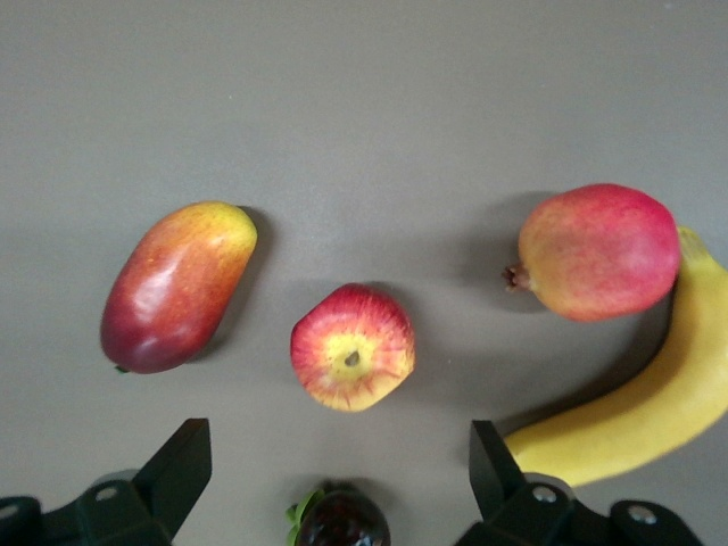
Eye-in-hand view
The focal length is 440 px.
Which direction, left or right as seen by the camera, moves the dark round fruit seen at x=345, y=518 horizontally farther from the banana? Left.
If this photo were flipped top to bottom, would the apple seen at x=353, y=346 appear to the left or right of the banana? Left.
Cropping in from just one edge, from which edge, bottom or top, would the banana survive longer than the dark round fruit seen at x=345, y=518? Bottom.
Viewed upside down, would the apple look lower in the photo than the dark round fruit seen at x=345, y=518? Yes.
